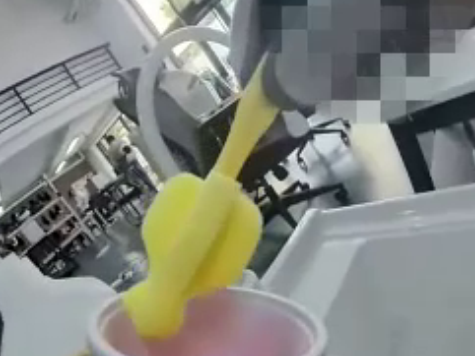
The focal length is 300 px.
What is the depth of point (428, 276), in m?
0.317
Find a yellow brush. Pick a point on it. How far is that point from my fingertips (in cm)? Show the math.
Where the fingertips would meet: pixel (220, 349), depth: about 11.0 cm
Yellow brush: pixel (202, 229), depth: about 8.6 cm
Forward = object depth - fingertip depth = 8.6 - 11.0 = -2.4 cm
Right of the fingertips: about -0.7 cm
Down from the fingertips: about -4.9 cm
Distance = sqrt(forward^2 + right^2 + down^2) = sqrt((-2.4)^2 + (-0.7)^2 + (-4.9)^2) = 5.5 cm
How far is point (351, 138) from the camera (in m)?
2.149
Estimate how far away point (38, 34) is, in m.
4.864
